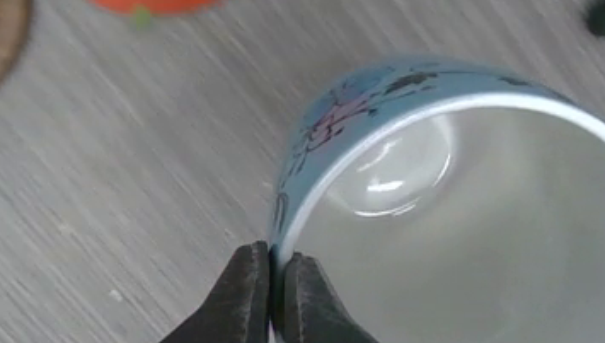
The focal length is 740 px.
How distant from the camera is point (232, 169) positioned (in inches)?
12.17

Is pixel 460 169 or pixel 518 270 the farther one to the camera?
pixel 460 169

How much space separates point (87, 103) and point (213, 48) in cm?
5.6

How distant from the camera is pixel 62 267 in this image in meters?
0.30

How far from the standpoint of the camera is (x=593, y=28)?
326mm

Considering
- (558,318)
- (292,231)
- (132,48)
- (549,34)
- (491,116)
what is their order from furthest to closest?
(549,34) > (132,48) > (491,116) > (558,318) > (292,231)

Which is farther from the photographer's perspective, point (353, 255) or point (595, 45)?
point (595, 45)

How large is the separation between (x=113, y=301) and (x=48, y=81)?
0.308 feet

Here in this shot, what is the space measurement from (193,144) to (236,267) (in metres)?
0.18

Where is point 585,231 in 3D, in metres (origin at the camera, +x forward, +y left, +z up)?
(0.165, -0.063, -0.013)

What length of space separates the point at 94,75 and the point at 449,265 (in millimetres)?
173

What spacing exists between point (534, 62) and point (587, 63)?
0.03m

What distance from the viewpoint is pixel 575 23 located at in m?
0.33

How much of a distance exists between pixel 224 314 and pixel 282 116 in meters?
0.21

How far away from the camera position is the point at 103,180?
0.987 ft

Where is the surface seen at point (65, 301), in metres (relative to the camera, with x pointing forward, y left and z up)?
(0.301, 0.098, -0.054)

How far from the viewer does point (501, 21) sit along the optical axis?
0.32 meters

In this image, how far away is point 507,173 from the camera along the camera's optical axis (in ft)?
0.62

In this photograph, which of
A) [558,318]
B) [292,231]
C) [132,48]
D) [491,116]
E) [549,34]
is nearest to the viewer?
[292,231]

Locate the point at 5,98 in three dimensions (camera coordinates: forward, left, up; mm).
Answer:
(292, 119, 29)

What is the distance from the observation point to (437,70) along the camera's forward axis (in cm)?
15.1

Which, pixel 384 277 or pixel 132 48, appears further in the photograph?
pixel 132 48

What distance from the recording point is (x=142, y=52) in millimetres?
300
